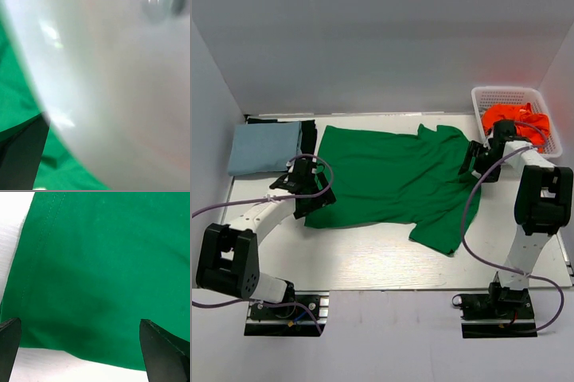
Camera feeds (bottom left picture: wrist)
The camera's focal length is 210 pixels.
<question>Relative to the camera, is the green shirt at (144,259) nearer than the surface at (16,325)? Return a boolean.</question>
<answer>False</answer>
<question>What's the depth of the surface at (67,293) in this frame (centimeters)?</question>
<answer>Approximately 18.5 centimeters</answer>
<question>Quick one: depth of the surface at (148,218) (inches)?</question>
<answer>Approximately 7.1 inches</answer>
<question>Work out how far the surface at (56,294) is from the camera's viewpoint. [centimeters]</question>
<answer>Approximately 18.3 centimeters</answer>
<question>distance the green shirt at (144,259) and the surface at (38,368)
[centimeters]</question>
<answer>Approximately 14.5 centimeters</answer>
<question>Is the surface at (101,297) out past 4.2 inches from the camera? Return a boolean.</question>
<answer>True</answer>
